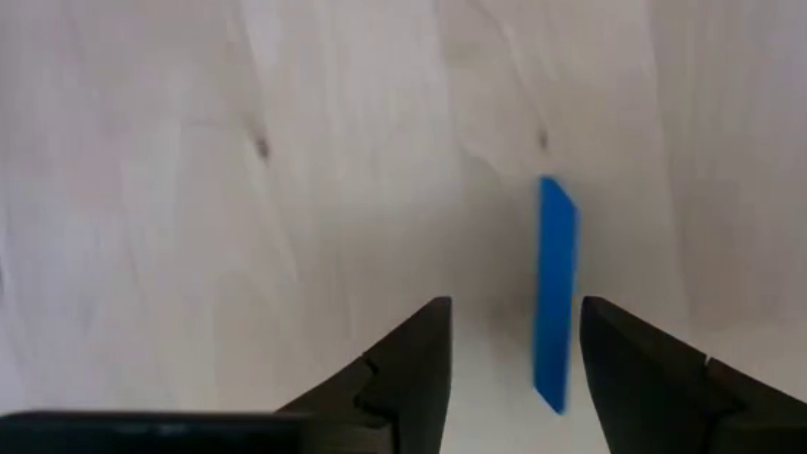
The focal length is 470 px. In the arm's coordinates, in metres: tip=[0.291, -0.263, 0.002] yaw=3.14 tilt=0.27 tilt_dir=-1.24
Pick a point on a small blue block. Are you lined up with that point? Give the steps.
Small blue block: at (556, 292)
Spot straight below the gripper: (504, 312)
Gap right in the picture ~ 0.013 m
Gap up in the picture ~ 0.005 m
Picture right, in the arm's axes = (cos(yaw), sin(yaw)) = (cos(3.14), sin(3.14)) = (-1.000, 0.002)
Picture up, in the arm's axes = (-sin(yaw), cos(yaw)) = (-0.002, -1.000)
Move = gap right * picture right + gap up * picture up = 0.013 * (-1.000, 0.002) + 0.005 * (-0.002, -1.000) = (-0.013, -0.005) m
Goal = tip + move = (0.291, -0.263) + (-0.013, -0.005) = (0.278, -0.268) m
Length of the move = sqrt((-0.013)**2 + (-0.005)**2) = 0.014 m
Lined up (within 0.02 m)? 0.014 < 0.02, so yes
